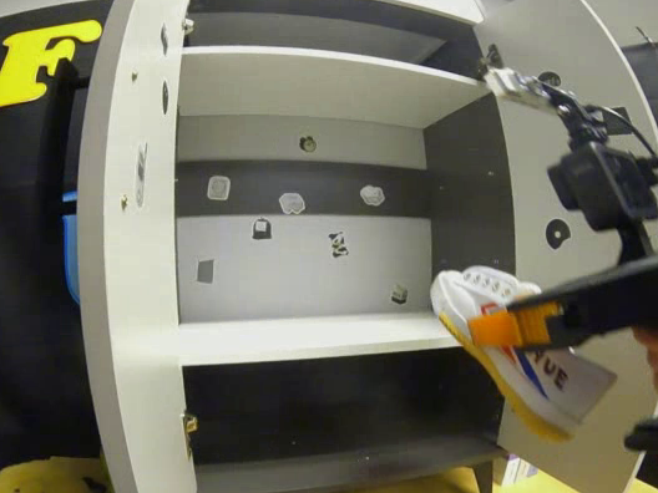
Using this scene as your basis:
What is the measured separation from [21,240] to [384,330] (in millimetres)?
740

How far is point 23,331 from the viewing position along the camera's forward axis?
0.632 metres

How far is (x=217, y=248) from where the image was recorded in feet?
2.262

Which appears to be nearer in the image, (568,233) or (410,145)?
(568,233)

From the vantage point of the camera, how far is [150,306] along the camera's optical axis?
26.5cm

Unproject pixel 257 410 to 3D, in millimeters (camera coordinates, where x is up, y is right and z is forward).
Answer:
(-324, -123, 634)

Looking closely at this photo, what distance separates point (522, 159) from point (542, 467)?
1.566 feet

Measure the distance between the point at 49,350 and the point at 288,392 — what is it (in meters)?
0.513

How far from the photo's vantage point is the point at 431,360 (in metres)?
0.736

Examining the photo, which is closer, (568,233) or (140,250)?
(140,250)

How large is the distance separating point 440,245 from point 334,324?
297 mm

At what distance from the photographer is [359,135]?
2.597ft

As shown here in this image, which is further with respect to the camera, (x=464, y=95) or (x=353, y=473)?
(x=464, y=95)

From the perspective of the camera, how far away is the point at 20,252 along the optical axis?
25.63 inches

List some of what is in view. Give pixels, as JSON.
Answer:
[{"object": "shoe cabinet", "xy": [304, 336]}]

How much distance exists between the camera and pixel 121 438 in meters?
0.164

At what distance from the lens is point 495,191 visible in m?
0.596

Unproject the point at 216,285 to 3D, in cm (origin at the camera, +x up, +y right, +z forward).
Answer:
(-7.6, -19.9, 68.2)
